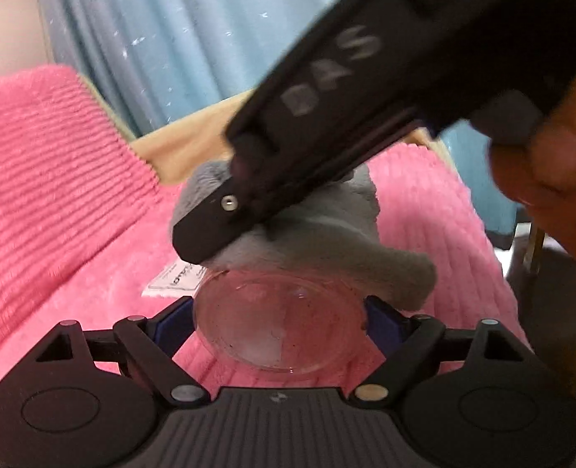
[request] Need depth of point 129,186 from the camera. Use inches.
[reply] 22.9 inches.
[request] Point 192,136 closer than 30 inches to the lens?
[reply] Yes.
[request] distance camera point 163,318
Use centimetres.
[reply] 10.7 centimetres.
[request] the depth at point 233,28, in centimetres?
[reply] 59.7 centimetres.
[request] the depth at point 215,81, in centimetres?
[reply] 68.8 centimetres.
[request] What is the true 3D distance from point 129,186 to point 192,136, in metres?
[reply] 0.169 metres.
